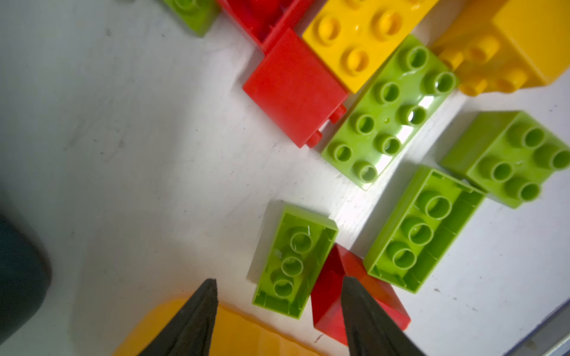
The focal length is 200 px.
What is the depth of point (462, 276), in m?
0.13
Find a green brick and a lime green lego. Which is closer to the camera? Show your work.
Green brick: at (305, 235), depth ≈ 11.6 cm
Lime green lego: at (412, 83), depth ≈ 9.2 cm
Depths: 9.2 < 11.6
Closer to the camera: lime green lego
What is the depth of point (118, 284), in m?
0.15
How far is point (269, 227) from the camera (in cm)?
12.7
